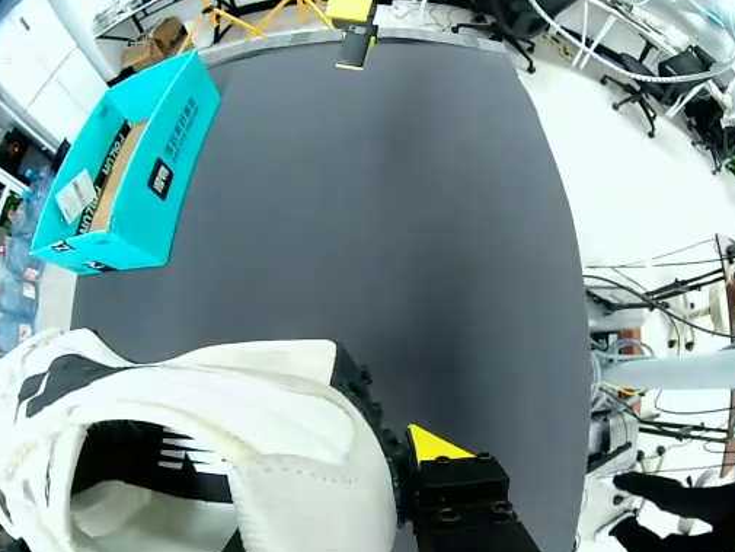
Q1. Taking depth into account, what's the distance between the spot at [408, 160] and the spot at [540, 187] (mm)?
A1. Around 240 mm, point to point.

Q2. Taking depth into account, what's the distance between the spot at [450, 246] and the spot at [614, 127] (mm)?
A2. Around 2363 mm, point to point.

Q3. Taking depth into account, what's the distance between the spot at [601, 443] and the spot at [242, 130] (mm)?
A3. Around 1329 mm, point to point.

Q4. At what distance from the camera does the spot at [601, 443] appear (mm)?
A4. I'd estimate 688 mm.

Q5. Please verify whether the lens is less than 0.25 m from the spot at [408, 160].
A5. No.

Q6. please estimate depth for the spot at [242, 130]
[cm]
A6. 51.9 cm.

